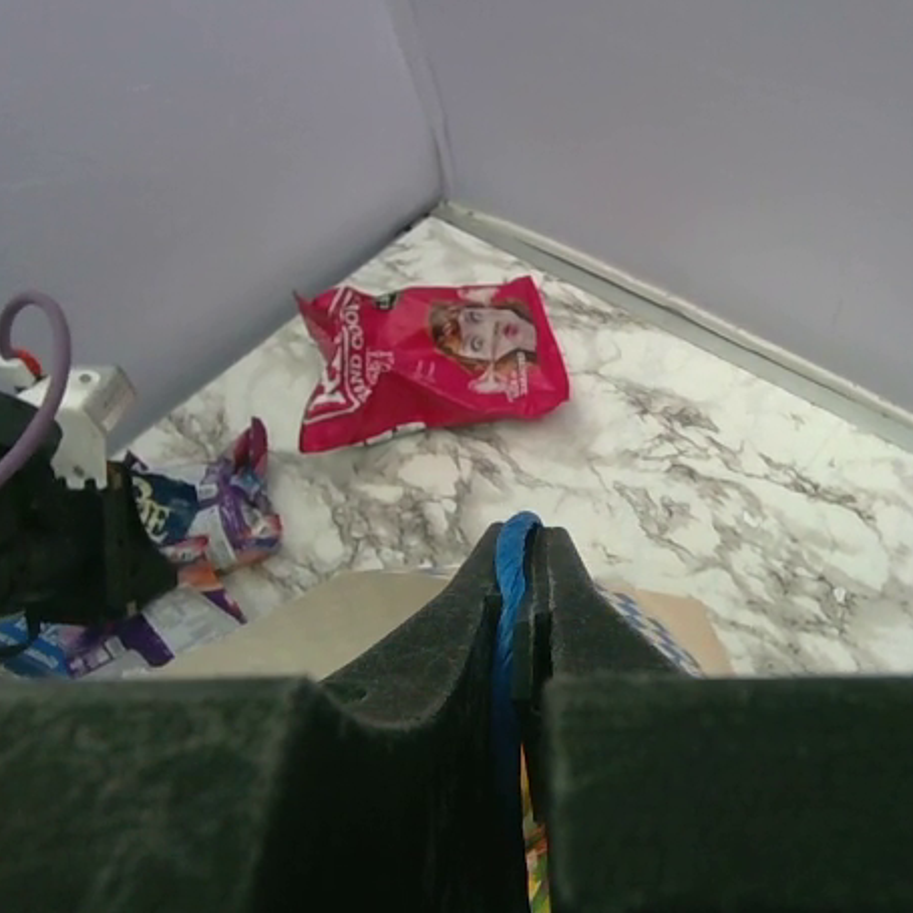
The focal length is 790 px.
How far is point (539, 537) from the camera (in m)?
0.135
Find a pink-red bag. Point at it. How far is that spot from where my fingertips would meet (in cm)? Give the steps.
Where the fingertips would meet: at (524, 539), depth ≈ 14.9 cm
Pink-red bag: at (421, 356), depth ≈ 68.4 cm
Forward = object depth - fingertip depth = 68.4 - 14.9 = 53.5 cm
Right of the fingertips ≈ -11.3 cm
Down from the fingertips ≈ -9.2 cm
Distance = sqrt(forward^2 + right^2 + down^2) = sqrt(53.5^2 + (-11.3)^2 + (-9.2)^2) = 55.4 cm
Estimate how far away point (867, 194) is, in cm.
55.6
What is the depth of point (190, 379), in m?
0.786
